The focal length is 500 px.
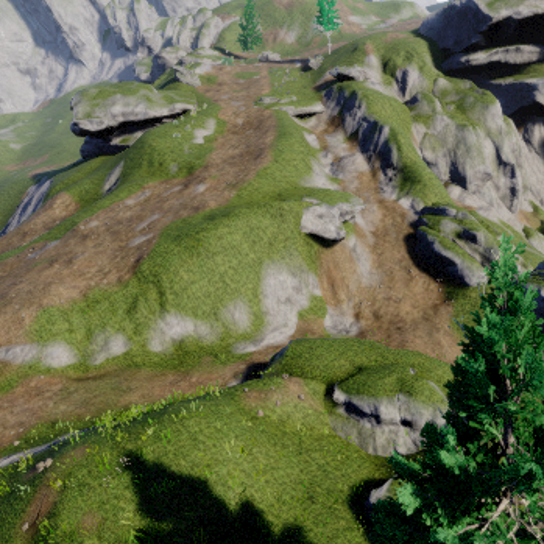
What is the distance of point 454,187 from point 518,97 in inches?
681

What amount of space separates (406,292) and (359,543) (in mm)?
20729

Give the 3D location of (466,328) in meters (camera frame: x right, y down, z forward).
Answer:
(3.48, 0.97, 8.70)

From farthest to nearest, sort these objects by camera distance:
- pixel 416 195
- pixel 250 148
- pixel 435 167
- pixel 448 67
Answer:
pixel 448 67 → pixel 435 167 → pixel 250 148 → pixel 416 195

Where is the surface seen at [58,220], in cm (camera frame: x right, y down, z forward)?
(-1925, -498, 4739)

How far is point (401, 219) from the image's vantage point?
4020cm

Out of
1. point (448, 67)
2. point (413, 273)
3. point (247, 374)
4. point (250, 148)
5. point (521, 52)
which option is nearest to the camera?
point (247, 374)

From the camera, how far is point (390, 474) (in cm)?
2092

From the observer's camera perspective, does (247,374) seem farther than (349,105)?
No

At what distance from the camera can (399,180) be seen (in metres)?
43.4

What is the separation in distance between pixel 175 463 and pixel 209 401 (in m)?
3.61

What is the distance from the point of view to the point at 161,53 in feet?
250

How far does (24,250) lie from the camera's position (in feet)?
131

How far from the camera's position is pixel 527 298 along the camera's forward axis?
8.09m

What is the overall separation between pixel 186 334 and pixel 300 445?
40.6 feet

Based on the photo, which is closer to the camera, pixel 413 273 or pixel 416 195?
pixel 413 273

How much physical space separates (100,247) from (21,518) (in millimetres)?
20774

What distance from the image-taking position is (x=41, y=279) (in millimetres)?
33935

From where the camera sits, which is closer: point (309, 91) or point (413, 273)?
point (413, 273)

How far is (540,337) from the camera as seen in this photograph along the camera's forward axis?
8411mm

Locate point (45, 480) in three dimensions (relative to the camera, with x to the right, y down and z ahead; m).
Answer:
(-7.83, 7.21, 19.29)

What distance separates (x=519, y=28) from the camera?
55671 mm

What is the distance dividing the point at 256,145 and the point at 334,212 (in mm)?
14514
